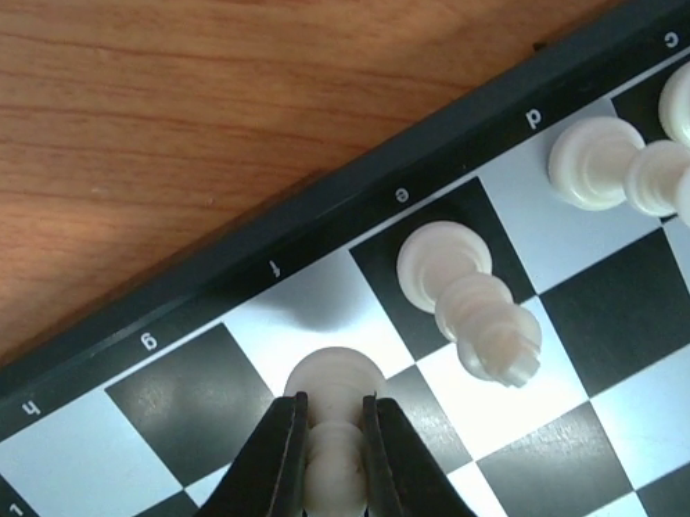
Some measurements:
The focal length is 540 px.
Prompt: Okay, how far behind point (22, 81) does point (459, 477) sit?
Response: Something like 2.0 cm.

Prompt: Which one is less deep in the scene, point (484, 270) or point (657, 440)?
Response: Point (484, 270), I think.

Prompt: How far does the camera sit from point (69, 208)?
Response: Roughly 12.4 cm from the viewpoint.

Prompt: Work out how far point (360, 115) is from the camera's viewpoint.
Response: 12.5 cm from the camera.

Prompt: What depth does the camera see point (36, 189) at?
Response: Somewhere near 12.2 cm.

